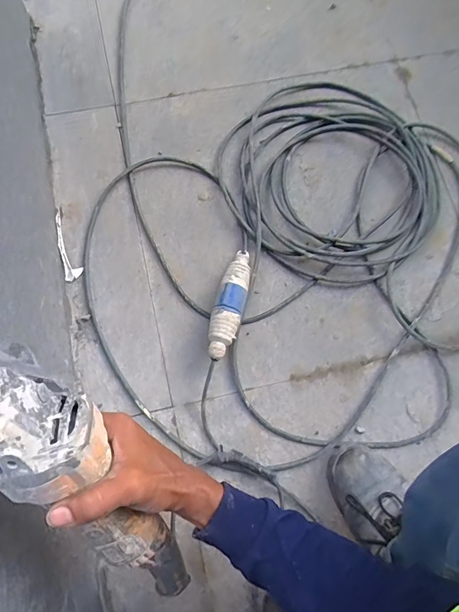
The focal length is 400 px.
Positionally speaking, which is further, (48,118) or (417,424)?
(48,118)

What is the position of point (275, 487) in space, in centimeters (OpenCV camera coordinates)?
(7.1, 28.4, 63.4)

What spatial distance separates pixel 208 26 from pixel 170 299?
1.913 feet

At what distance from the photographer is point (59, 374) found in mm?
597

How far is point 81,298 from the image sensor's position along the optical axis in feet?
2.301

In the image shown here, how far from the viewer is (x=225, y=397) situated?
26.47 inches

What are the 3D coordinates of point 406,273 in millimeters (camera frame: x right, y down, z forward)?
(319, -58, 729)

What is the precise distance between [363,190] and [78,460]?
67.2 centimetres

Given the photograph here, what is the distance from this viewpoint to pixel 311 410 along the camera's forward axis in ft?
2.223

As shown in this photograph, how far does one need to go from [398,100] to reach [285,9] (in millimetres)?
306

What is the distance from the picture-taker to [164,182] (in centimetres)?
75.7

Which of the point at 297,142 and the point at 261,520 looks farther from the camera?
the point at 297,142

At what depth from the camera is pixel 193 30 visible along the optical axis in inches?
32.90

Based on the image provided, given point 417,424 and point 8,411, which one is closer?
point 8,411

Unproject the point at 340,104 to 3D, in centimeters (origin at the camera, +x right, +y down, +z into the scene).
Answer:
(21.4, -38.9, 78.0)

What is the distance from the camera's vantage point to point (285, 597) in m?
0.364

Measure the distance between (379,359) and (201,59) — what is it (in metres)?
0.682

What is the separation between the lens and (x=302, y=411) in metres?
0.677

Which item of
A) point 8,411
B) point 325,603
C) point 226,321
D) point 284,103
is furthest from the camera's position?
point 284,103

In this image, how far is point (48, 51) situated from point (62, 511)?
34.30 inches

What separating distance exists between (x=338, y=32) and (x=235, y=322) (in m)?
0.644

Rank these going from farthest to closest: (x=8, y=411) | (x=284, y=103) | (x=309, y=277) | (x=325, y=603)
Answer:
(x=284, y=103)
(x=309, y=277)
(x=325, y=603)
(x=8, y=411)

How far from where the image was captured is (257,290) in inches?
28.31
